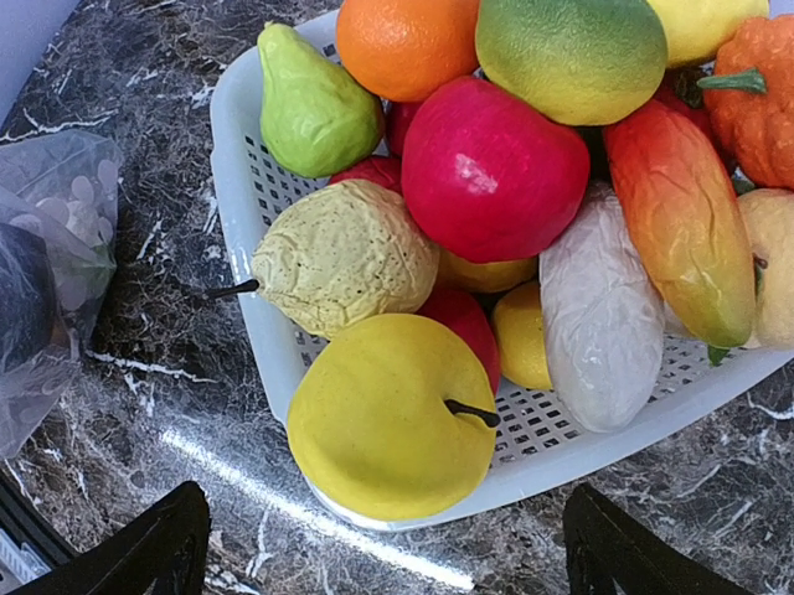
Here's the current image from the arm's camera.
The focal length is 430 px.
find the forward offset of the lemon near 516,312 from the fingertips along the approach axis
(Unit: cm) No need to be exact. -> 13 centimeters
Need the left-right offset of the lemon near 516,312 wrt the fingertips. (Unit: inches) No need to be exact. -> right by 3 inches
